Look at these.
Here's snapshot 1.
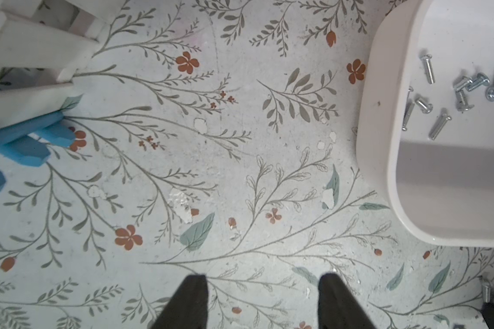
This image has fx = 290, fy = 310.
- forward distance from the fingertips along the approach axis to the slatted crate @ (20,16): 4.9 cm
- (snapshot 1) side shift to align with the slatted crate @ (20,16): left: 8.9 cm
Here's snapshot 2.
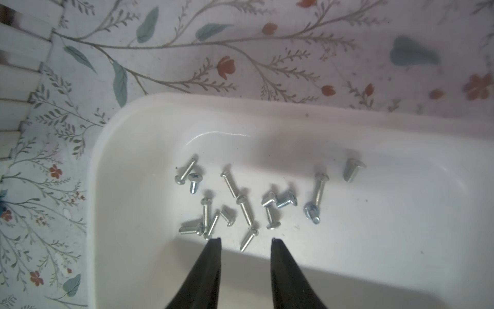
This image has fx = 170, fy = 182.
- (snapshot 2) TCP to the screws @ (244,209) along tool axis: 4.9 cm
